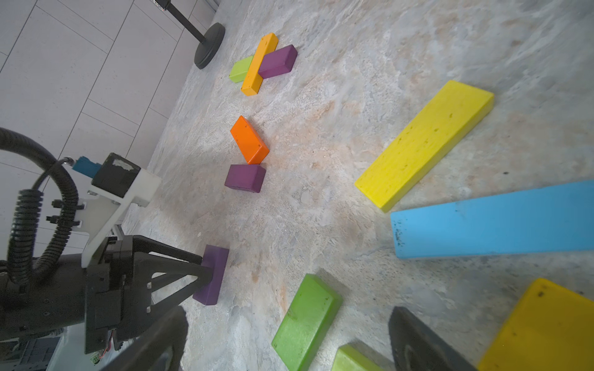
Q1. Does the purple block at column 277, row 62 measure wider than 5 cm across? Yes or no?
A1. no

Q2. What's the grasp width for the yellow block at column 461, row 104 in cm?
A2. 3.1

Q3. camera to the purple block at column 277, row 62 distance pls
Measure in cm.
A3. 29.2

